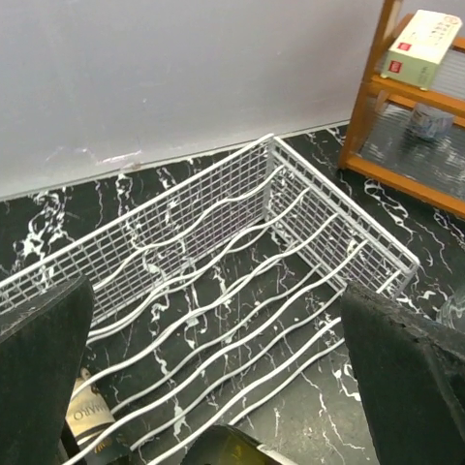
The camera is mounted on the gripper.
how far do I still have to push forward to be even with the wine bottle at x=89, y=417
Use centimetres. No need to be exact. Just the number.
3
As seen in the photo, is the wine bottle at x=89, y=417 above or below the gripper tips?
below
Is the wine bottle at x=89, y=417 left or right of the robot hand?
left
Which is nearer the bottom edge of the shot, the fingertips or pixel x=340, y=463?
pixel x=340, y=463
